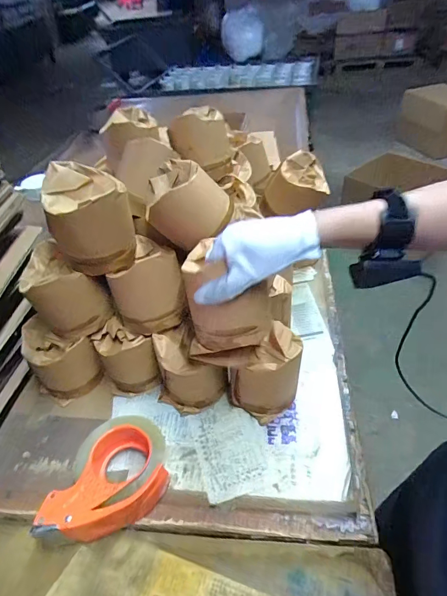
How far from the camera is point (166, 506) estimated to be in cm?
47.1

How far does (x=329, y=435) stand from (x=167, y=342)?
26.6 cm

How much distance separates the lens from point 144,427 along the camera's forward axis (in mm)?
511

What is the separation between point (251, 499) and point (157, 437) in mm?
150

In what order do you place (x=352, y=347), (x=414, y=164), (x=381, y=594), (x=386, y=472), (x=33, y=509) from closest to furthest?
(x=381, y=594) → (x=33, y=509) → (x=386, y=472) → (x=352, y=347) → (x=414, y=164)

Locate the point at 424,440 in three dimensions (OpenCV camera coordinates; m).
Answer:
(0.732, 0.520, 1.334)

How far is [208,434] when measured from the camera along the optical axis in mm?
536

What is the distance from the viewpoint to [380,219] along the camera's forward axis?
0.367m

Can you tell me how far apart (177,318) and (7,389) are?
0.266 metres

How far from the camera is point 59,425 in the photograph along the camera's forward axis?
1.859 ft

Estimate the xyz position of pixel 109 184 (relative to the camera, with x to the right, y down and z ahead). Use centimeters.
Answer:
(-15.1, -15.1, 48.5)

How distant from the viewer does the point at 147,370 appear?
55.6 centimetres

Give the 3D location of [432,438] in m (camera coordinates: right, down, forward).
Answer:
(0.762, 0.510, 1.335)

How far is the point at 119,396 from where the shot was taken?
59.0 cm

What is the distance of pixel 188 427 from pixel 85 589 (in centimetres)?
21.6

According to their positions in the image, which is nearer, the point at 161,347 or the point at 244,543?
the point at 244,543

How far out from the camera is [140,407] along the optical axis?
579mm

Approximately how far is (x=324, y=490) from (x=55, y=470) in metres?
0.373

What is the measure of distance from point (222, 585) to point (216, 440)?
16.6 cm

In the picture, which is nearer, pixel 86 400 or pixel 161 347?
pixel 161 347

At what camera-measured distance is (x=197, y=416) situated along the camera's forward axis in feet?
1.825

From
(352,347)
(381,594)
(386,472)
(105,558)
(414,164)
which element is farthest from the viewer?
(414,164)

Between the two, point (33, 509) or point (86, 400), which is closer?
point (33, 509)
